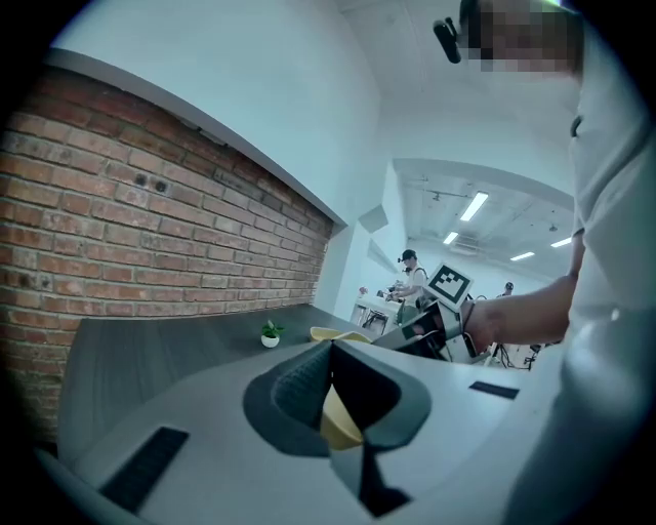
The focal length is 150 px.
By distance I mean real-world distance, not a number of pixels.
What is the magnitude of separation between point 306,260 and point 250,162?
669 mm

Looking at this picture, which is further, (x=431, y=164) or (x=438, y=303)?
(x=431, y=164)

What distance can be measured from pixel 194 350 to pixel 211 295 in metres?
0.26

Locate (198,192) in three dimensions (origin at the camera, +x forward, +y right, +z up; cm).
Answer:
(42.0, -45.5, 25.1)

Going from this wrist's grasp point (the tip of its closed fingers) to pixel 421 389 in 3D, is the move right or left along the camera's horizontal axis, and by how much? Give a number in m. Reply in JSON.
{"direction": "right", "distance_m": 0.029}

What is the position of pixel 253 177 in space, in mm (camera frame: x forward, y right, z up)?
(587, -324, 375)

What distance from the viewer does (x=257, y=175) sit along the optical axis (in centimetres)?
59.9

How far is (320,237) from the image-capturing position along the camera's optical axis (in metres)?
1.12

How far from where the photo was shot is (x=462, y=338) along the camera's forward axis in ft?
0.55

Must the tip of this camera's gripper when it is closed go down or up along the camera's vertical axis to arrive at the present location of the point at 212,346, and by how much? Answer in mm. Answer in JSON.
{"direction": "down", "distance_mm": 203}

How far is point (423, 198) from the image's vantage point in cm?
299.5

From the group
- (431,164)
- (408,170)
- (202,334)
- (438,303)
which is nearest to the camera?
(438,303)

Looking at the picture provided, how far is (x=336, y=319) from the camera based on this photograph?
973mm

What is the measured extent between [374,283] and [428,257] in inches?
119.51

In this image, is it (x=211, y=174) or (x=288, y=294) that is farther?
(x=288, y=294)

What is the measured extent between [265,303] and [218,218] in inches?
19.50

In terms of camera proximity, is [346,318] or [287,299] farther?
[346,318]

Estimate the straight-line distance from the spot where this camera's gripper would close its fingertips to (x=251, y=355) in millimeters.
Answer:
457

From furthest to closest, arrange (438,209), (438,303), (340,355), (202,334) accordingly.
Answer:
(438,209)
(202,334)
(438,303)
(340,355)

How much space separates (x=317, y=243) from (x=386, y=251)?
1718 millimetres

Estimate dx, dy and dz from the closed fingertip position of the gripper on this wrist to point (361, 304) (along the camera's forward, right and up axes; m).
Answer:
(1.792, 0.413, -0.460)

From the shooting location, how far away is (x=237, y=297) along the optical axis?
64.9cm

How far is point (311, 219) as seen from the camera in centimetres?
98.3

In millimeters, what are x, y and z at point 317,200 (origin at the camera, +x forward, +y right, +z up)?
(817, -60, 350)

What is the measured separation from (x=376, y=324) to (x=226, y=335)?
3408 millimetres

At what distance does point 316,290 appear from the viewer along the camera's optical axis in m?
1.22

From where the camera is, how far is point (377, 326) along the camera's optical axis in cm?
321.7
